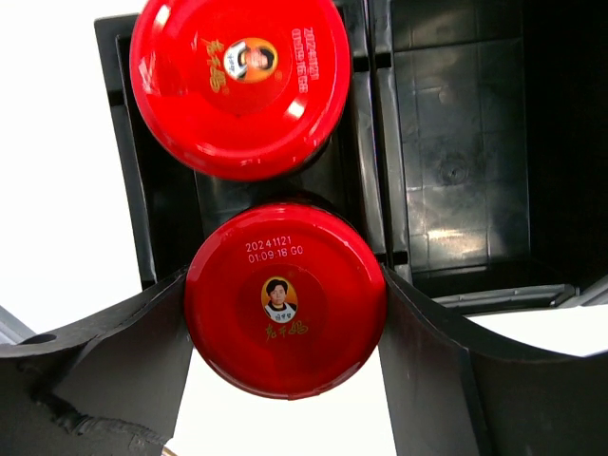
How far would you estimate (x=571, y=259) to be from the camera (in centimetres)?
21.0

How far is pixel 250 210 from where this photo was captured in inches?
4.58

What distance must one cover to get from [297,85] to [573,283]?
7.78 inches

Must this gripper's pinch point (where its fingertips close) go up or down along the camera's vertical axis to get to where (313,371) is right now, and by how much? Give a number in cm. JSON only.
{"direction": "down", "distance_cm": 2.8}

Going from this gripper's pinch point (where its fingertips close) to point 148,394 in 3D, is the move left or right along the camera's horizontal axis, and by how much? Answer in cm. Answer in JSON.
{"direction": "left", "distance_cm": 3.5}

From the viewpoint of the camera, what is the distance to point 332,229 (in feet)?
0.369

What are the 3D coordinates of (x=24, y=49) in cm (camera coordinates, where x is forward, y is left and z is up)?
(24.1, 18.3, 12.0)

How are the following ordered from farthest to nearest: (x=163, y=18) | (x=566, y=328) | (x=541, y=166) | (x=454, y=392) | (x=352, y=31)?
(x=566, y=328) > (x=541, y=166) > (x=352, y=31) > (x=163, y=18) > (x=454, y=392)

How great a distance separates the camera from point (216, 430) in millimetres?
277

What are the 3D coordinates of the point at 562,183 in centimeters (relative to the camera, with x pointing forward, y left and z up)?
(21.0, -14.8, 2.8)

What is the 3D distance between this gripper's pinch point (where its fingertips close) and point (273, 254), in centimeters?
3.8

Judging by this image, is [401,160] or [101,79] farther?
[101,79]

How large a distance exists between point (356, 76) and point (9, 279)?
0.275 meters

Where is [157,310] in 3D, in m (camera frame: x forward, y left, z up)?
(0.103, 0.041, -0.021)

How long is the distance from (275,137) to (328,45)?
3.0 centimetres

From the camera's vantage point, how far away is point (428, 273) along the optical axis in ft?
0.824

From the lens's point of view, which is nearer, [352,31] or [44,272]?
[352,31]

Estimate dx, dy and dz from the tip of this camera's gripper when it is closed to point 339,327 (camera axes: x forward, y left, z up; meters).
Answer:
(-0.033, -0.017, -0.013)

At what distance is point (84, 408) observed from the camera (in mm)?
69

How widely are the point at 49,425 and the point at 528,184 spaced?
270 millimetres

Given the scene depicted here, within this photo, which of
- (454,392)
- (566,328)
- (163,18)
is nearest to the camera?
(454,392)

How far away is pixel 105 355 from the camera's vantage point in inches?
3.03

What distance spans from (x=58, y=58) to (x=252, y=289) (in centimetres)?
23.3

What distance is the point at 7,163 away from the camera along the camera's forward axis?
0.252 metres

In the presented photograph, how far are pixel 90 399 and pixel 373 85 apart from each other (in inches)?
6.05

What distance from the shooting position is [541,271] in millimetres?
228
